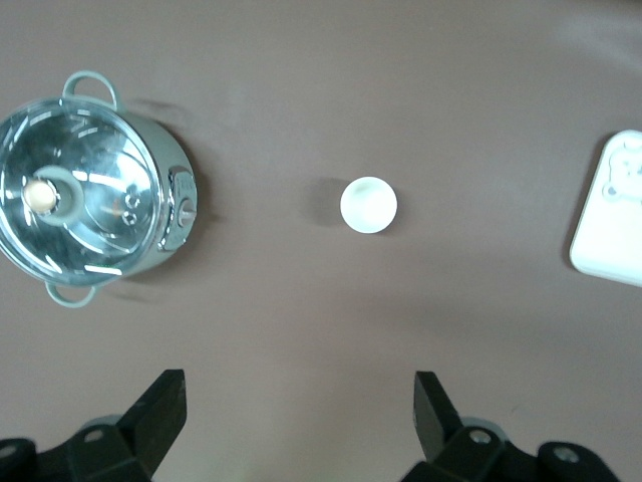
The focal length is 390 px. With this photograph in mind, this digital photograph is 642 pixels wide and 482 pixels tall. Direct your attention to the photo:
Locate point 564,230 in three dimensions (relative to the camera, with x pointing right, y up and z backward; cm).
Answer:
(37.9, 2.4, -60.9)

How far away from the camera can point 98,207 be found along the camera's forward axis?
0.534m

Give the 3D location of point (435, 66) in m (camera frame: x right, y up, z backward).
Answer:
(0.168, 0.269, -0.582)

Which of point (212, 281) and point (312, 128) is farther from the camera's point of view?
point (212, 281)

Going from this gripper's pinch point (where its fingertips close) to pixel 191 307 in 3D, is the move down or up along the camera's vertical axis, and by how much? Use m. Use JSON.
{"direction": "down", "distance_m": 0.042}

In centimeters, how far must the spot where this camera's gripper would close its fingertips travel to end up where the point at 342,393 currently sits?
53.3

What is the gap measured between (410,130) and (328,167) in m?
0.138

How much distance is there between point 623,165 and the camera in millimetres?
585

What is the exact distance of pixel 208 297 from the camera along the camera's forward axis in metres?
0.646

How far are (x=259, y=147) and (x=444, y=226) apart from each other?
12.52 inches

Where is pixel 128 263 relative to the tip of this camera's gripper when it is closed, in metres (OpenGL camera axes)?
(-0.245, 0.038, -0.342)

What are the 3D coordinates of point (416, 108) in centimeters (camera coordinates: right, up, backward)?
(14.1, 20.8, -59.2)

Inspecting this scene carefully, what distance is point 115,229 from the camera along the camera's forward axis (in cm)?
53.2

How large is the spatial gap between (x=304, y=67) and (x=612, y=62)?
45.8cm

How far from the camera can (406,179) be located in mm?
608

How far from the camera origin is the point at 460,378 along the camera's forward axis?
64.9 centimetres

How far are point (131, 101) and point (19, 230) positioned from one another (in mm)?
250

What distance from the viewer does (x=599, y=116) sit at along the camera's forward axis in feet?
1.913

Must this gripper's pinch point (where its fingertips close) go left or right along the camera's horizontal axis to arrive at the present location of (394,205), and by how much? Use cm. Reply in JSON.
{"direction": "right", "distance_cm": 10.7}

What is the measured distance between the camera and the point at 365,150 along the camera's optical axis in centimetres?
60.4

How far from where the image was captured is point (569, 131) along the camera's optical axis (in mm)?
588

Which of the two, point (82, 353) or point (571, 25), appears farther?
point (82, 353)

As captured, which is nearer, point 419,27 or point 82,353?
point 419,27

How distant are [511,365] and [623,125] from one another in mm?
411

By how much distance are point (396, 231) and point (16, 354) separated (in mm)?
689
